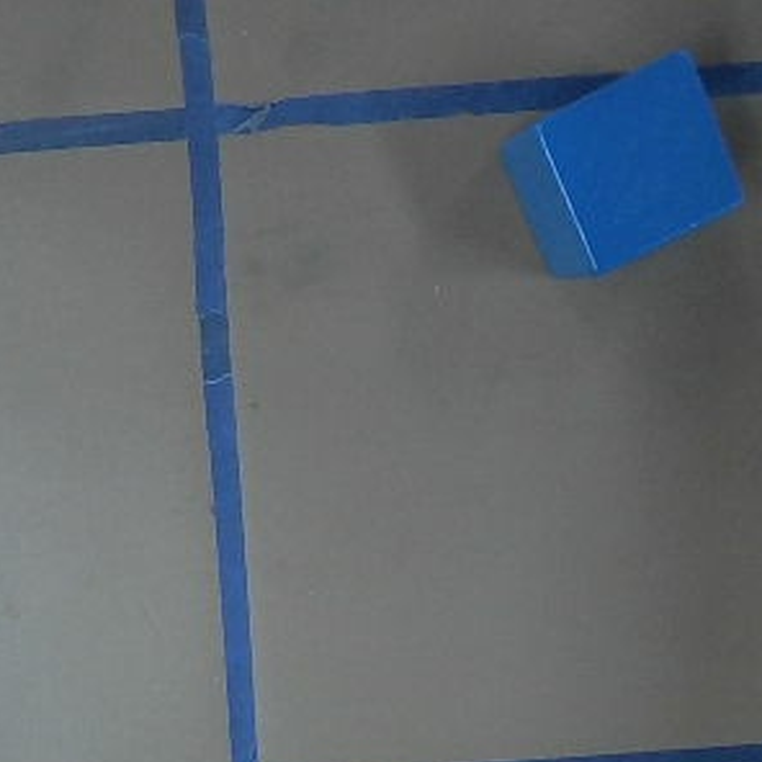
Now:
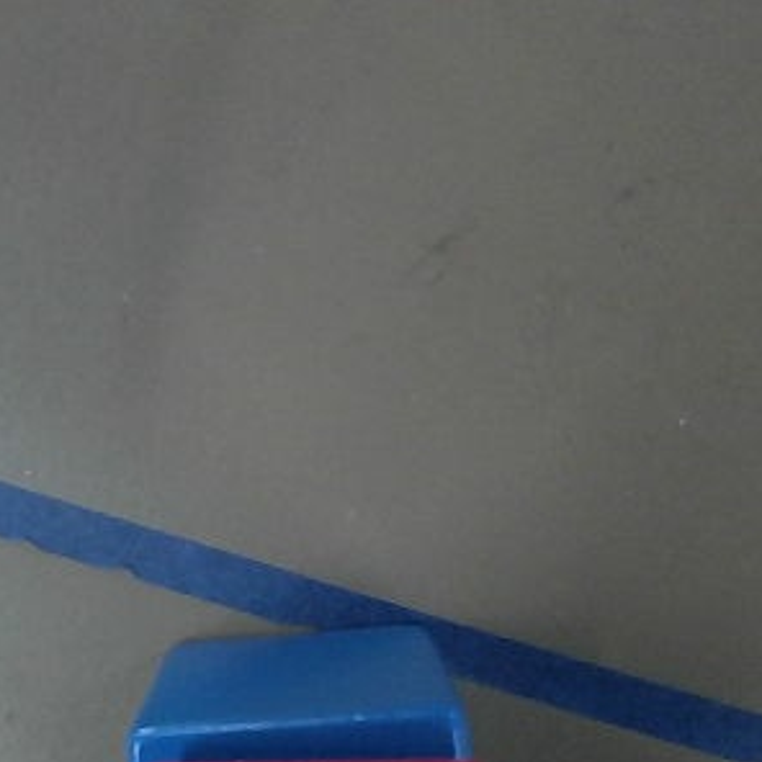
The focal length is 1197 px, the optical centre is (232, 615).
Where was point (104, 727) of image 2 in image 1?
[479, 207]
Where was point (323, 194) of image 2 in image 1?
out of view
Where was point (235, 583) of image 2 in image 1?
[524, 95]
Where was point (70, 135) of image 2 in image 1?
out of view
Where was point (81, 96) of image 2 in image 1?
out of view
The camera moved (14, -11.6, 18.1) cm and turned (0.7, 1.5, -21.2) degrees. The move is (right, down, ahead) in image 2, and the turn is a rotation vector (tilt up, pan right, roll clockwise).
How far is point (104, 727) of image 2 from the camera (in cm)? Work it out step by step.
Same point in image 1: (479, 207)
Lens distortion: small
With the camera's turn undone = (479, 207) rotated by (-0.7, -1.5, 21.2) degrees = (573, 335)
Shift in x = 573 − 104 = 469 px
Pixels from centre = 573 − 232 = 341 px
Depth = (focal length × move right − pixels from centre × move ahead) / shift = (1197 × 14 − 341 × 18.1) / 469 = (16758 − 6172.1) / 469 = 10585.9 / 469 = 22.6 cm
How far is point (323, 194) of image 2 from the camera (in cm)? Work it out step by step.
Same point in image 1: out of view, so can't triangulate
Depth ≈ 20.1 cm
